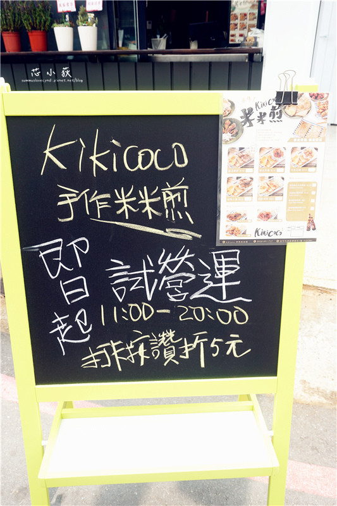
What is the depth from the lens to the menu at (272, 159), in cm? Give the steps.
Edges: (272, 92), (272, 243)
Real size parallel to the image plane: about 21.8 cm
Apparent size = 243 - 92 = 151 px
Focal length: about 380 px
Depth = focal length * real size / apparent size = 380 * 21.8 / 151 = 54.9 cm
